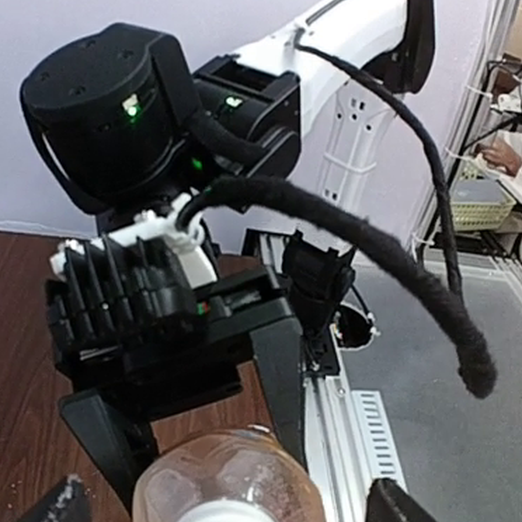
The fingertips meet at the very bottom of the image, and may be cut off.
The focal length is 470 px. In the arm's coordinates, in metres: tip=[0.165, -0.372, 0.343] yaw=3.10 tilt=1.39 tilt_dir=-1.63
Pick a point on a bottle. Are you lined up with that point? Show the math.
Bottle: at (228, 508)
Going straight down, the gripper lands at: (224, 516)
Gap right in the picture ≈ 0.001 m
Gap up in the picture ≈ 0.003 m
Picture right, in the arm's axes = (cos(yaw), sin(yaw)) = (cos(3.10), sin(3.10)) = (-0.999, 0.042)
Picture up, in the arm's axes = (-sin(yaw), cos(yaw)) = (-0.042, -0.999)
Move = gap right × picture right + gap up × picture up = 0.001 × (-0.999, 0.042) + 0.003 × (-0.042, -0.999) = (-0.001, -0.003) m
New position = tip + move = (0.165, -0.372) + (-0.001, -0.003) = (0.164, -0.375) m
Distance to move = √((-0.001)² + (-0.003)²) = 0.003 m
Lined up (within 0.02 m)? 0.003 < 0.02, so yes
